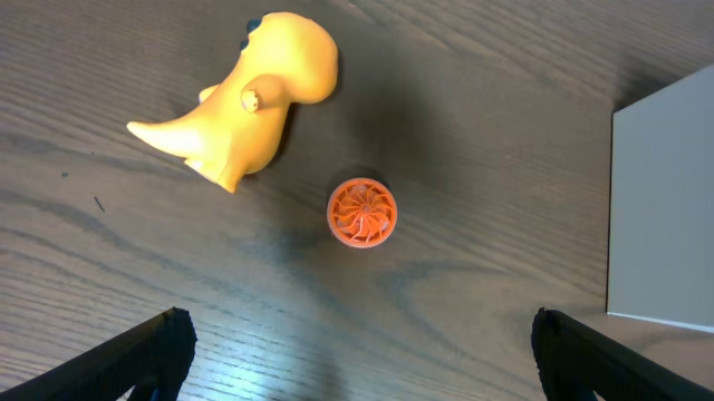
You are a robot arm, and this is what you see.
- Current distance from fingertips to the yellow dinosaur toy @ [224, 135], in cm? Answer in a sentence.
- The distance separating the yellow dinosaur toy @ [224, 135] from the fingertips is 17.1 centimeters.
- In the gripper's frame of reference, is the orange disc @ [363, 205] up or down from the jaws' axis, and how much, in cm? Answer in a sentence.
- The TCP, moving up or down in the gripper frame to center on the orange disc @ [363, 205], needs to go 4.6 centimeters down.
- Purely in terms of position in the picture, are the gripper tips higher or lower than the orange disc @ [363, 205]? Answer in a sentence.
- In the picture, the gripper tips appear lower than the orange disc @ [363, 205].
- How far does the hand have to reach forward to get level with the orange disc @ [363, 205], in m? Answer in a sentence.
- Along the gripper's pointing direction, the orange disc @ [363, 205] lies ahead of the fingertips by 0.163 meters.
